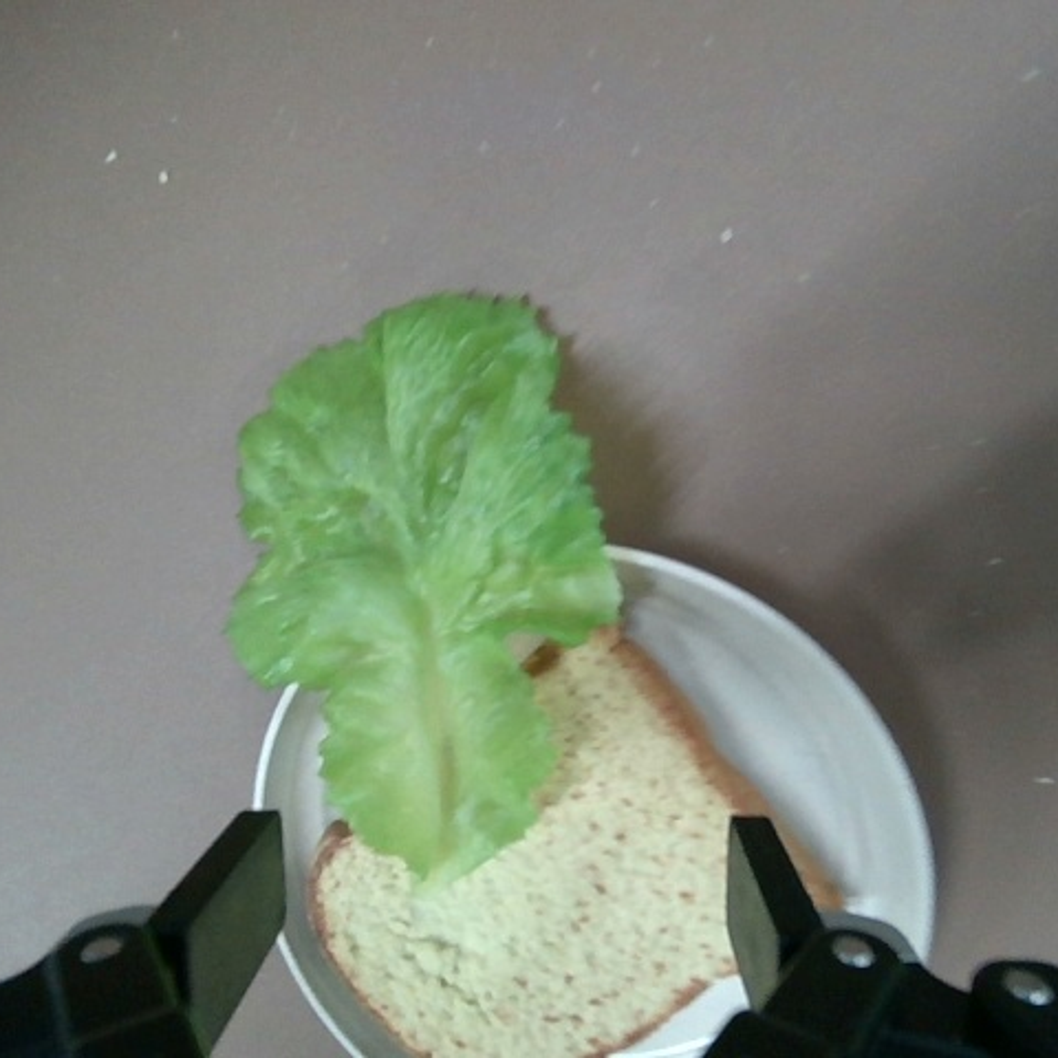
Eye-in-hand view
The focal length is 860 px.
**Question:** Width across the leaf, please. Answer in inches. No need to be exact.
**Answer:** 4

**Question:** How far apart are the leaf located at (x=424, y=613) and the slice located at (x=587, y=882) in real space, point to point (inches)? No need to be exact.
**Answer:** 4

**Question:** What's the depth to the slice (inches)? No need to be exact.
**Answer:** 10

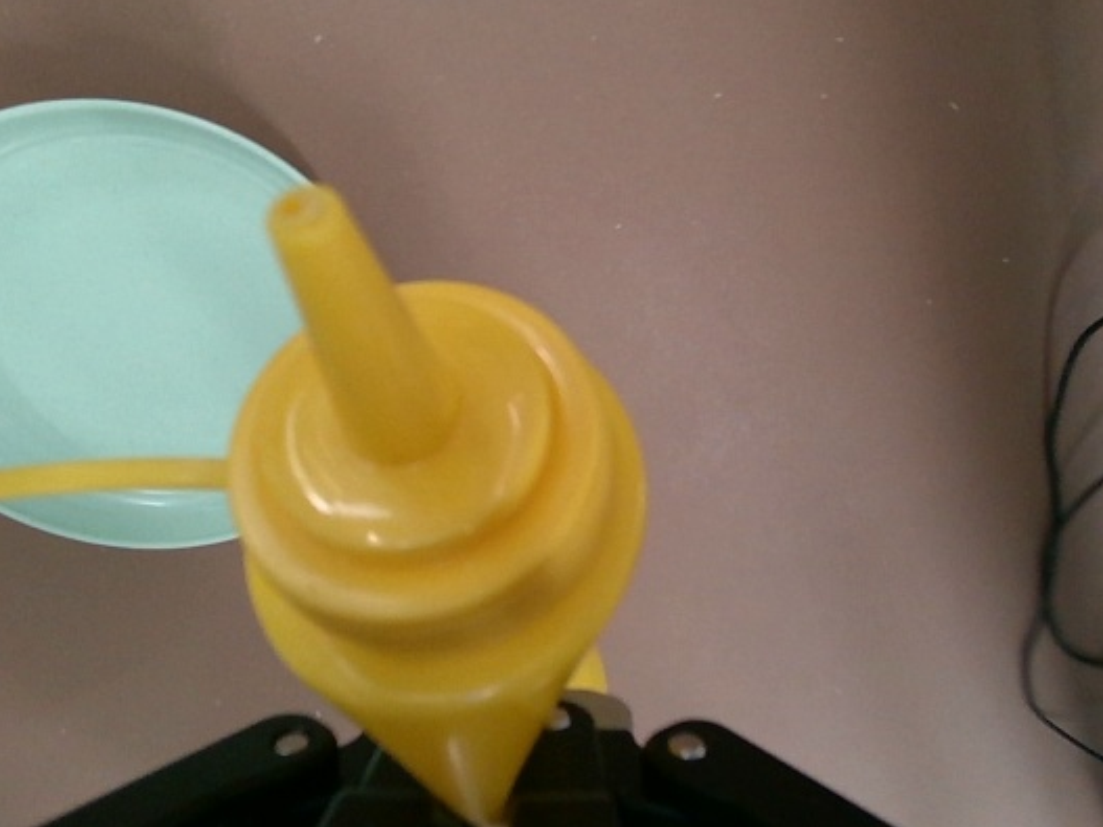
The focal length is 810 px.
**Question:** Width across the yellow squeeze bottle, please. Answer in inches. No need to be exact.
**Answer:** 2

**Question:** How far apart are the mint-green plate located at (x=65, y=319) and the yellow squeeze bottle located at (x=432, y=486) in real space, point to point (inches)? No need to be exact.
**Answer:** 13

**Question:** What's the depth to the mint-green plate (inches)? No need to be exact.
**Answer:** 13

